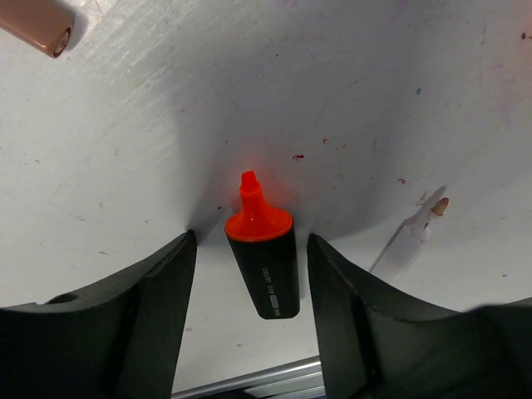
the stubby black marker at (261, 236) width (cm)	2.7
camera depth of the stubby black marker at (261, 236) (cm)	12.7
